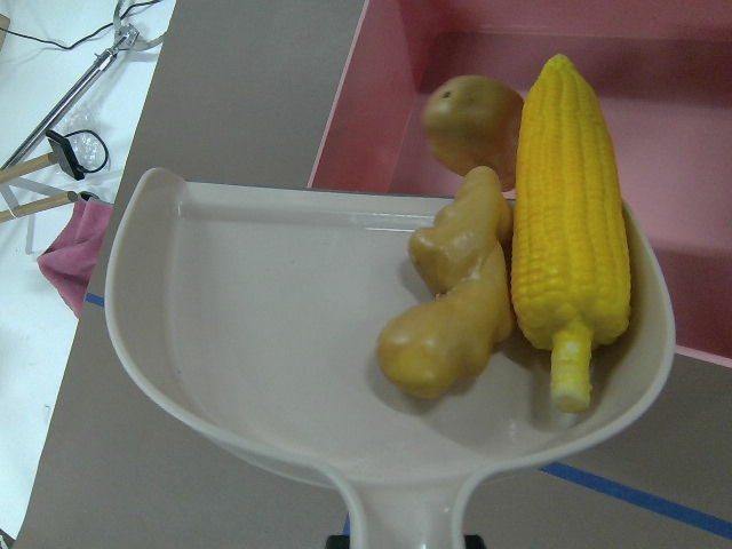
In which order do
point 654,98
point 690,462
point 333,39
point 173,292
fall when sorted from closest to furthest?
point 173,292 < point 690,462 < point 654,98 < point 333,39

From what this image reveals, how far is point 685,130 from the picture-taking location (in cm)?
38.2

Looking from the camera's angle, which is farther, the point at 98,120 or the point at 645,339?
the point at 98,120

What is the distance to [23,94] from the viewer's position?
40.19 inches

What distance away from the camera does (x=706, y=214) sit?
0.369 metres

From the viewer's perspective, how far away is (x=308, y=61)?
21.59 inches

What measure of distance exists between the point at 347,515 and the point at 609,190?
0.346m

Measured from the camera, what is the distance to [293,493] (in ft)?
1.566

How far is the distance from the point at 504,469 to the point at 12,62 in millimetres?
1275

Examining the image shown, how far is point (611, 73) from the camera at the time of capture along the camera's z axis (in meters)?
0.411

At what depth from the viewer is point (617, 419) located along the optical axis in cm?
17.5

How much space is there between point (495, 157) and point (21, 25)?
1.151 metres

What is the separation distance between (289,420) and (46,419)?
0.791m

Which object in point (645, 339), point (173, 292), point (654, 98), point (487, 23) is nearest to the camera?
point (645, 339)

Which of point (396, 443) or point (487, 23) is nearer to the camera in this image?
point (396, 443)

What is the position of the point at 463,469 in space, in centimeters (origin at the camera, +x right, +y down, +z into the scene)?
(3.6, 7.1, 19.7)

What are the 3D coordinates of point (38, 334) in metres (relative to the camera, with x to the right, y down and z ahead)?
(-0.537, 0.095, 0.868)

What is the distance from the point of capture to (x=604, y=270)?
201 millimetres

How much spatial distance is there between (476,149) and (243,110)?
324mm

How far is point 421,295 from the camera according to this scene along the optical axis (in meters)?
0.234

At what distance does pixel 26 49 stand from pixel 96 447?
34.24 inches

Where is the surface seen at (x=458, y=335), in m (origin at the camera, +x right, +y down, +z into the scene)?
(0.036, 0.023, 0.205)

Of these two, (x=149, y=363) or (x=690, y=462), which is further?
(x=690, y=462)
